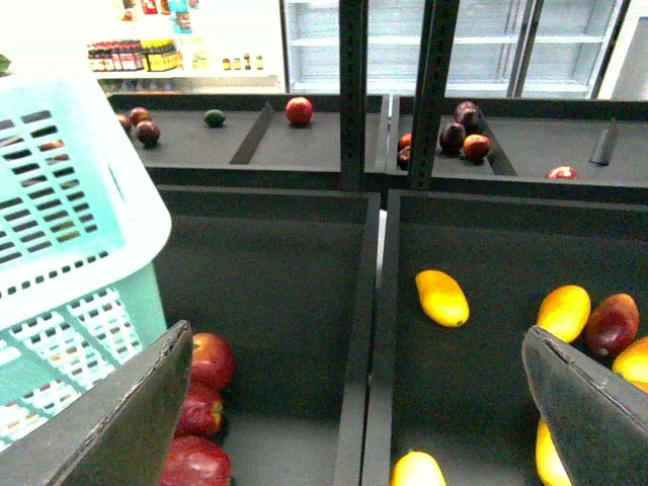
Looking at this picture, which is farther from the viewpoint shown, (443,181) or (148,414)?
(443,181)

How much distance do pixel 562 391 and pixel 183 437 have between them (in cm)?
43.8

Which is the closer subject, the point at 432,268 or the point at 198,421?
the point at 198,421

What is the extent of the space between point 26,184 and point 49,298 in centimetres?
26.4

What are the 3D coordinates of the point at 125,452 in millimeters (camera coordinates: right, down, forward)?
(-36, 37, 72)

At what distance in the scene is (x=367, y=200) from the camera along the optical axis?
2.815ft

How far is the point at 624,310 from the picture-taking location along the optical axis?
1.884 ft

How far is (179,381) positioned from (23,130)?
0.375m

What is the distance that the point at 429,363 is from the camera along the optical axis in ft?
1.886

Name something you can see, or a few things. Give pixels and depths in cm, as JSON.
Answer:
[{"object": "basket", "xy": [61, 233], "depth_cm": 42.1}, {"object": "apple", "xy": [299, 110], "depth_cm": 137.7}, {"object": "red-green mango", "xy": [613, 324], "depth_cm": 56.2}, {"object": "avocado", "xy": [215, 118], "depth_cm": 141.9}]

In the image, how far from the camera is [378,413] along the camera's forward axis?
0.431 metres

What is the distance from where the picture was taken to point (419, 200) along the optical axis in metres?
0.843

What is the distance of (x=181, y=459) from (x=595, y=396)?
0.412 metres

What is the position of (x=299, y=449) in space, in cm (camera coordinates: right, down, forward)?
(-3.0, 23.9, 47.6)

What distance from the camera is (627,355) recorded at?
53.1 cm

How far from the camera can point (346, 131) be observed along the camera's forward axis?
83.4cm

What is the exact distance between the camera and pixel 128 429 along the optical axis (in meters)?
0.072
